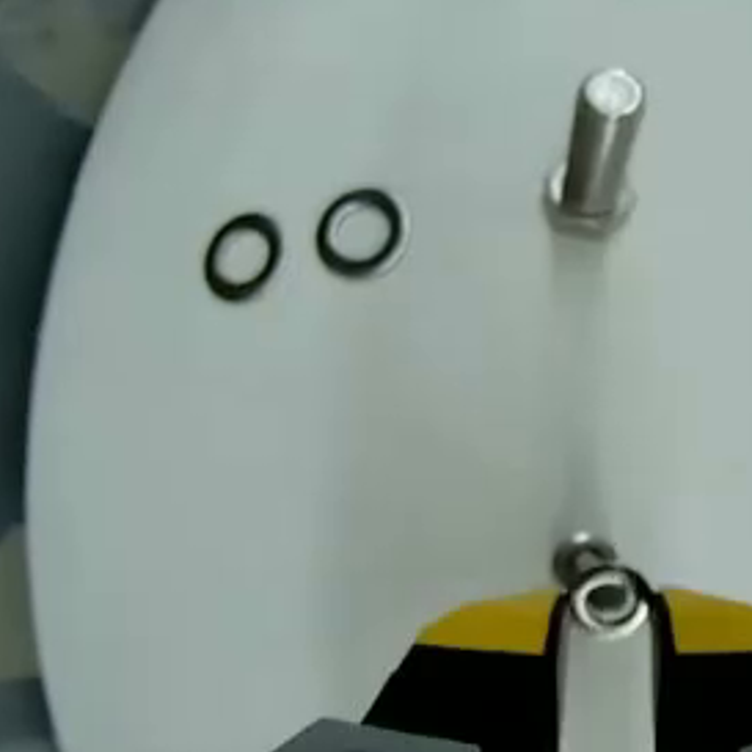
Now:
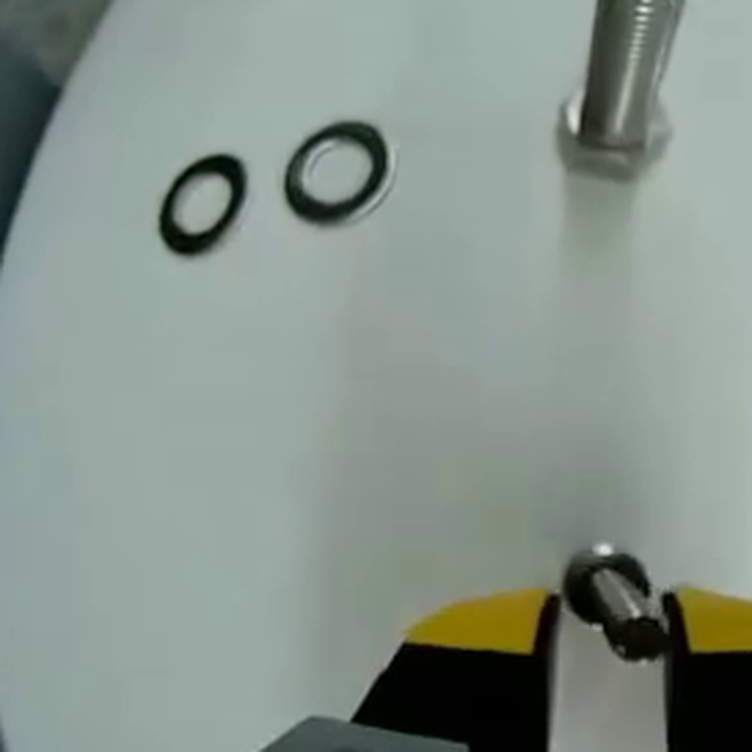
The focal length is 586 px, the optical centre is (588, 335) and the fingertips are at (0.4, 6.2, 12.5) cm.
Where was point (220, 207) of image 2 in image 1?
[259, 260]
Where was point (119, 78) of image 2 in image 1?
[143, 135]
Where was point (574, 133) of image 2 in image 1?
[556, 202]
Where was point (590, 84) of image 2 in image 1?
[570, 166]
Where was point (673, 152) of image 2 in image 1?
[639, 215]
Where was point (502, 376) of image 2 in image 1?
[502, 408]
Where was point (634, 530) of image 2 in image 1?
[617, 537]
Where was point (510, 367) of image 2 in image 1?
[509, 401]
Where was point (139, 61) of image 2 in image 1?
[161, 115]
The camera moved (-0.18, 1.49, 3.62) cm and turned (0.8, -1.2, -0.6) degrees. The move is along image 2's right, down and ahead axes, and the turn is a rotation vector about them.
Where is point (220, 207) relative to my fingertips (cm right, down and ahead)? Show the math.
Match in image 1: (259, 260)
Lens distortion: too large to triangulate
Estimated depth ≈ 15.4 cm
Right of the camera ≈ -11.5 cm
Down from the camera ≈ -4.0 cm
Offset = (right, down, depth) − fingertips = (-11.5, -4.0, 15.4) − (0.4, 6.2, 12.5) = (-11.9, -10.2, 2.9) cm
Would the fingertips close on that exact spot? no
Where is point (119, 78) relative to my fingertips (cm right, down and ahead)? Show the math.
Match in image 1: (143, 135)
Lens distortion: too large to triangulate
Estimated depth ≈ 16.4 cm
Right of the camera ≈ -19.2 cm
Down from the camera ≈ -10.5 cm
Offset = (right, down, depth) − fingertips = (-19.2, -10.5, 16.4) − (0.4, 6.2, 12.5) = (-19.6, -16.7, 3.9) cm
Would the fingertips close on that exact spot? no
